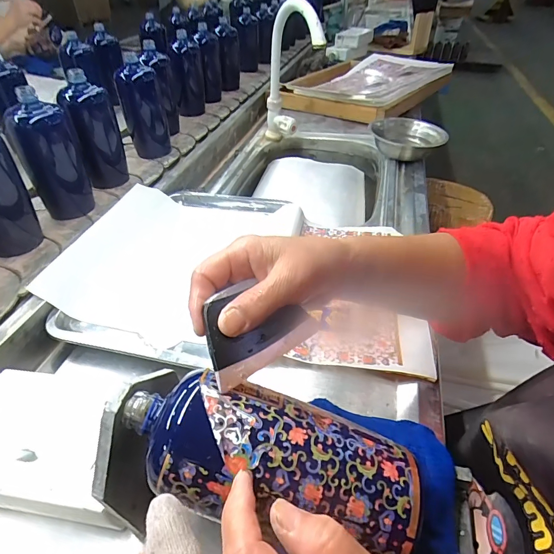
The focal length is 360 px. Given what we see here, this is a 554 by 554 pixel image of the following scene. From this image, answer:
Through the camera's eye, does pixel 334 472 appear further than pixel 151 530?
Yes

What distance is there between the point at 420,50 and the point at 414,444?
7.009ft

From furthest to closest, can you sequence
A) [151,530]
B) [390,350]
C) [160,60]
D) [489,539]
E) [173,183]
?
[160,60]
[173,183]
[390,350]
[489,539]
[151,530]

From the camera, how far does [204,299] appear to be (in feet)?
0.81

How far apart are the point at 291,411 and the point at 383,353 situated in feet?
0.68

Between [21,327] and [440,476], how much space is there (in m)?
0.45

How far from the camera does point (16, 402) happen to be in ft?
1.11

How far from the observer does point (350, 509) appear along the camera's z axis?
20.4 centimetres

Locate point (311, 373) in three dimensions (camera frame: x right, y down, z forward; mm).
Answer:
(37, 106, 401)

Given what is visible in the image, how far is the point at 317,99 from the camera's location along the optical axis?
1.03 m

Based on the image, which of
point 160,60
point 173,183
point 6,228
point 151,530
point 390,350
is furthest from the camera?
point 160,60

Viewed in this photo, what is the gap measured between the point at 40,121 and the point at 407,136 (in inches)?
28.58

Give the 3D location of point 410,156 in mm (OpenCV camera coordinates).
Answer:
(279, -253, 761)

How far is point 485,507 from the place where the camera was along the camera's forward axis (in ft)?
0.93

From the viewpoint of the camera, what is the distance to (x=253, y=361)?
0.786 feet

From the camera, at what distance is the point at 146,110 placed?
782 mm

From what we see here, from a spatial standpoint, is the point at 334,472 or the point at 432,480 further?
the point at 432,480

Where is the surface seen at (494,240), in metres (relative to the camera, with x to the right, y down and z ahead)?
(0.201, -0.034, 0.336)

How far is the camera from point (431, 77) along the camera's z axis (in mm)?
1069

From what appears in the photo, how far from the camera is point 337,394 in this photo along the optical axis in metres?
0.38

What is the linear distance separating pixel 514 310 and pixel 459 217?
0.83 meters

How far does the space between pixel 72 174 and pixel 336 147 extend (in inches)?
24.36

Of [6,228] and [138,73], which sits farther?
[138,73]
